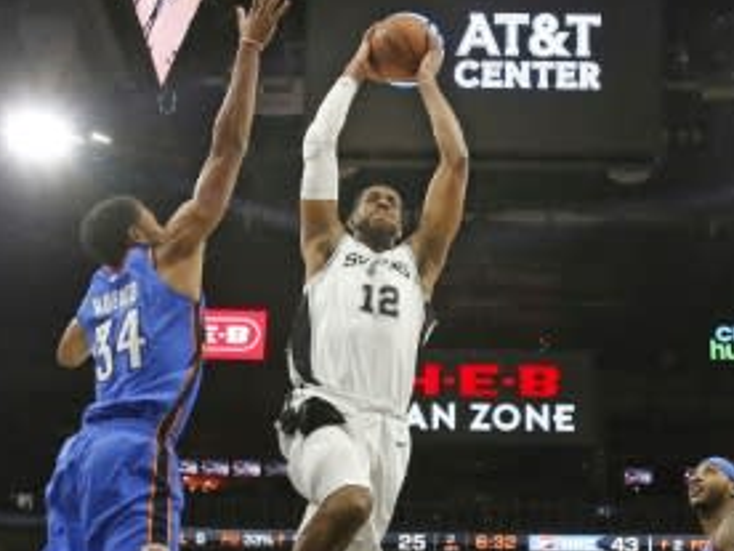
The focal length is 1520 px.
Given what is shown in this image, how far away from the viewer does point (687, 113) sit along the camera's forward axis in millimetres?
17173

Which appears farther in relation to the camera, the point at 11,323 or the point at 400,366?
the point at 11,323

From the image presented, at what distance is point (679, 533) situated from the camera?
28442 millimetres

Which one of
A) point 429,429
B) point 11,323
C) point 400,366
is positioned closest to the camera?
point 400,366

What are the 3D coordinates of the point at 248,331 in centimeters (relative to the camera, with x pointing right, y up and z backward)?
(-208, -99, -2677)

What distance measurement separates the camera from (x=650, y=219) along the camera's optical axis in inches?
939

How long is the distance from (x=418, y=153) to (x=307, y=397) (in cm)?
546

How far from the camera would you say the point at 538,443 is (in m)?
22.2

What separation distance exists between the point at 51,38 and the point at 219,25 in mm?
2139

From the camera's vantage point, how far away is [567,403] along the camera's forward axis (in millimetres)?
22634

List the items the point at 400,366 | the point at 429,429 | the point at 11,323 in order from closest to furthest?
the point at 400,366 → the point at 429,429 → the point at 11,323

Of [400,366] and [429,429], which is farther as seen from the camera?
[429,429]

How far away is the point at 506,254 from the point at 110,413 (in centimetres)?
2339

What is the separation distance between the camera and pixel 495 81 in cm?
1005

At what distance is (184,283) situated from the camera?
4.99m

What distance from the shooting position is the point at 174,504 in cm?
472

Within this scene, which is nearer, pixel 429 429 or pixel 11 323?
pixel 429 429

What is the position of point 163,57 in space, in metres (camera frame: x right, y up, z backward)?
(-1.28, 1.36, -9.68)

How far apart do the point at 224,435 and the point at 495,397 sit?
9.63 metres

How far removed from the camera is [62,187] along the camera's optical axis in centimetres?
2344

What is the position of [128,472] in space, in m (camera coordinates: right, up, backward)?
(-0.73, -0.60, -4.62)

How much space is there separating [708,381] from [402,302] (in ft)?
89.9

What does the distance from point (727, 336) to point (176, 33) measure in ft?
72.0
